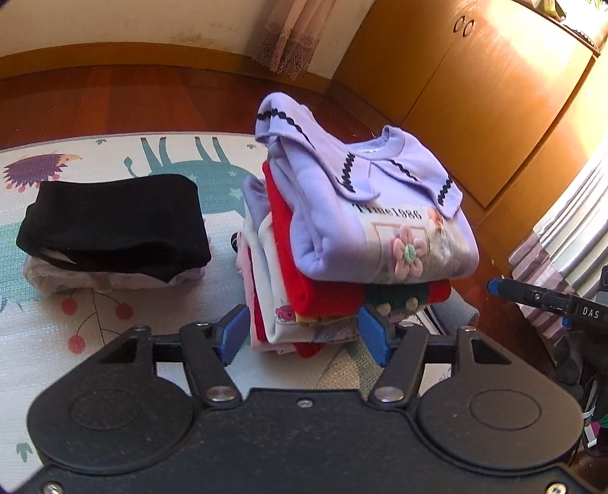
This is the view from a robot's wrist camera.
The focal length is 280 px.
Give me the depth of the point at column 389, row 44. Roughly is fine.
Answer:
Approx. 1085mm
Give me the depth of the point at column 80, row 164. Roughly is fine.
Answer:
Approx. 388mm
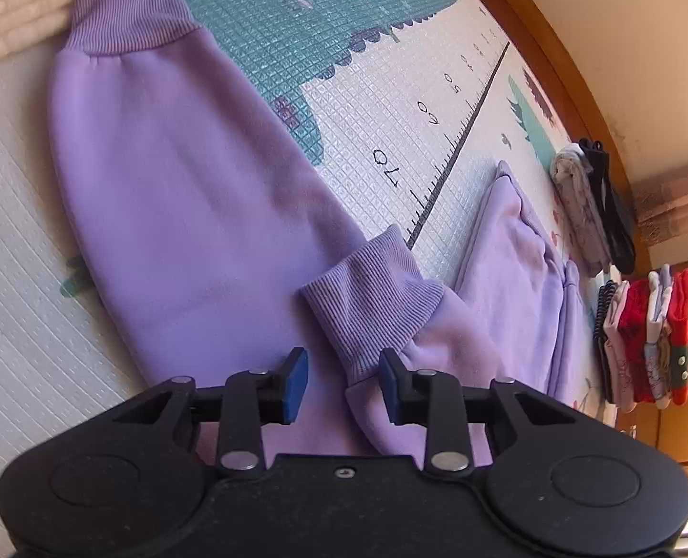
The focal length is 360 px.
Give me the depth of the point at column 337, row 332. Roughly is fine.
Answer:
Approx. 167mm
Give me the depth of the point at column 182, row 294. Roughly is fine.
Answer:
Approx. 138mm
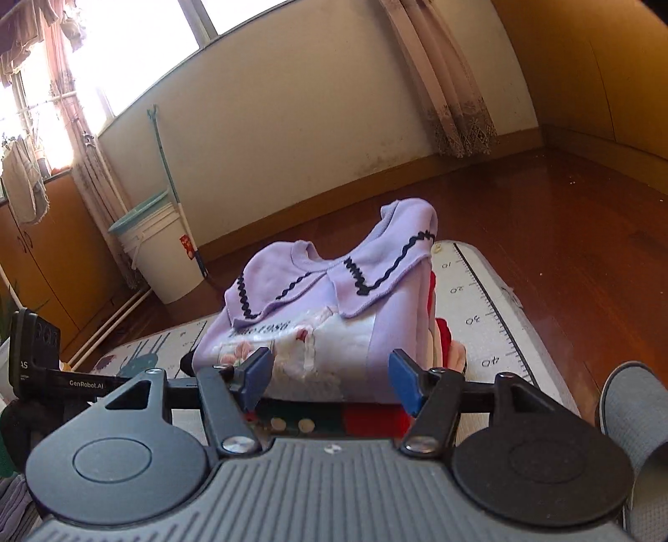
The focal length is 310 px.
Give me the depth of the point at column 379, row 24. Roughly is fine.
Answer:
Approx. 930mm
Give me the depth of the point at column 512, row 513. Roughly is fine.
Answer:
Approx. 34mm
